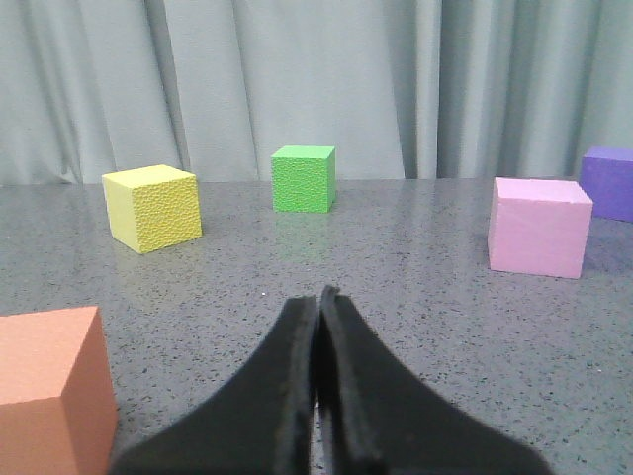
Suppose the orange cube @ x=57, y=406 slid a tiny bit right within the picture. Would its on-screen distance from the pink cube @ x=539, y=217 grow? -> No
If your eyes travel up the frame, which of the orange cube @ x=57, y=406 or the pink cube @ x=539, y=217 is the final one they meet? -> The pink cube
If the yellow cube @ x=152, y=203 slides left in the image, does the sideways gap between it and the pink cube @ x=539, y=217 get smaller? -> No
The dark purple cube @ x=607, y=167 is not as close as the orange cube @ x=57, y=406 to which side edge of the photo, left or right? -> Left
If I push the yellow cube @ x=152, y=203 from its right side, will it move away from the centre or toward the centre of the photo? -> Away from the centre
